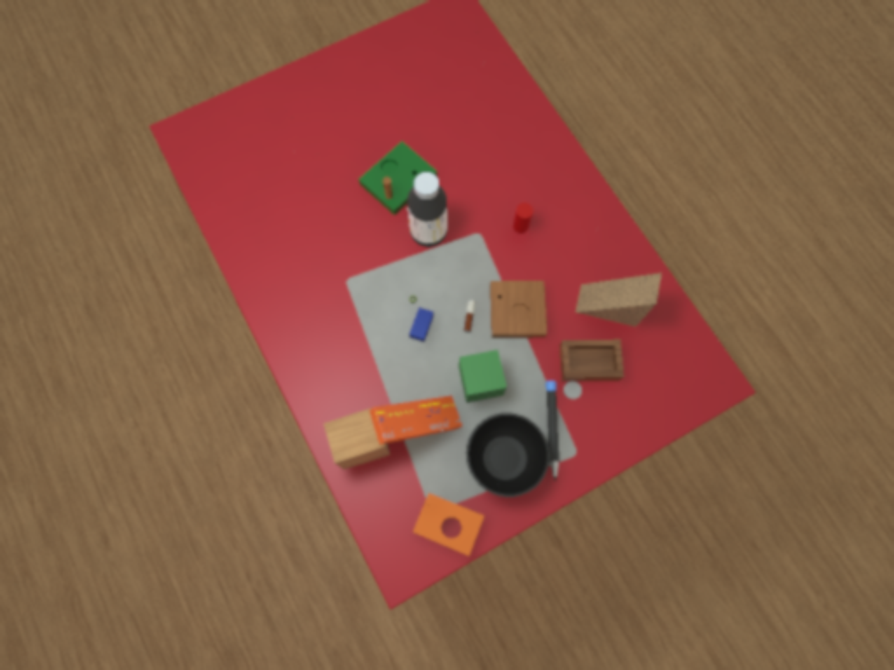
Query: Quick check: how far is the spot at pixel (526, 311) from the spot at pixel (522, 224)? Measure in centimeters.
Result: 12.2
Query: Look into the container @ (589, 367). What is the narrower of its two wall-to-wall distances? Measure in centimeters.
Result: 3.5
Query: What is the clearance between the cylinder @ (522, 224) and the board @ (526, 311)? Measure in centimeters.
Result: 7.9
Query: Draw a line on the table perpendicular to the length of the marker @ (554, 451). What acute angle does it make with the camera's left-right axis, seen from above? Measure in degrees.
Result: 1
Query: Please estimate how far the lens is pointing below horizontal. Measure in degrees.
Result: 73
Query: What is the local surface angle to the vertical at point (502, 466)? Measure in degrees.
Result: 89
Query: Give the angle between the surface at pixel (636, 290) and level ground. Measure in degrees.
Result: 48
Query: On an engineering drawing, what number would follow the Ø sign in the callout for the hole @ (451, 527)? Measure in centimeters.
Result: 2.5
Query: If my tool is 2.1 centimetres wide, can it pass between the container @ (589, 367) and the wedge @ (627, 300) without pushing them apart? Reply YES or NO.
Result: YES
